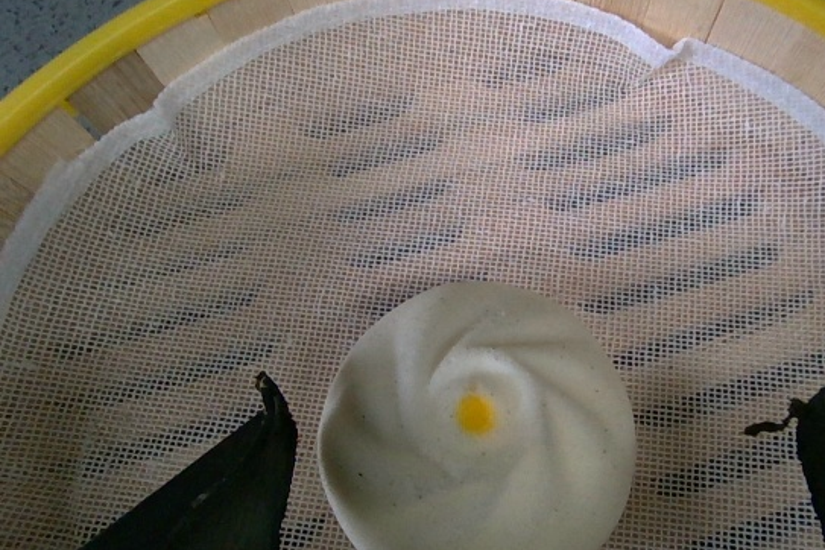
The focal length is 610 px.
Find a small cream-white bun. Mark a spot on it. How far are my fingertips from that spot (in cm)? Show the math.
Where the fingertips would meet: at (538, 423), depth ~ 10.2 cm
Small cream-white bun: at (477, 432), depth ~ 8.8 cm
Ahead = object depth - fingertip depth = 8.8 - 10.2 = -1.4 cm
Right of the fingertips ~ -1.0 cm
Down from the fingertips ~ -0.2 cm
Distance = sqrt(ahead**2 + right**2 + down**2) = sqrt((-1.4)**2 + (-1.0)**2 + (-0.2)**2) = 1.7 cm
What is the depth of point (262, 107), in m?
0.14
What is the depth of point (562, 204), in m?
0.14
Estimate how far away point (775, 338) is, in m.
0.13
